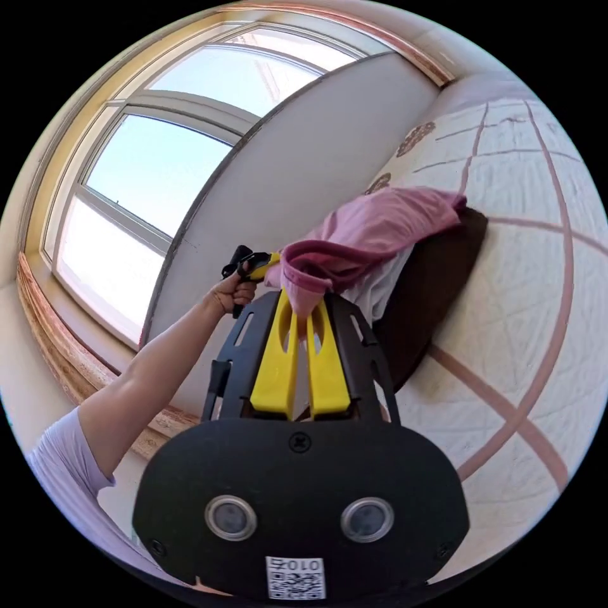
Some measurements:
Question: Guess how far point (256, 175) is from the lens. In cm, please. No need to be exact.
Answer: 50

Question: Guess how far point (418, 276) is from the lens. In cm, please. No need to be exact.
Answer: 16

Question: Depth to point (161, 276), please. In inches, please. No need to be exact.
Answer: 21

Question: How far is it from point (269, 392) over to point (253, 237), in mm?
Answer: 594

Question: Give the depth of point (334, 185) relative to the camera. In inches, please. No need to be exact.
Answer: 21

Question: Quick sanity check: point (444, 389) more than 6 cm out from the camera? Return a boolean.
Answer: true

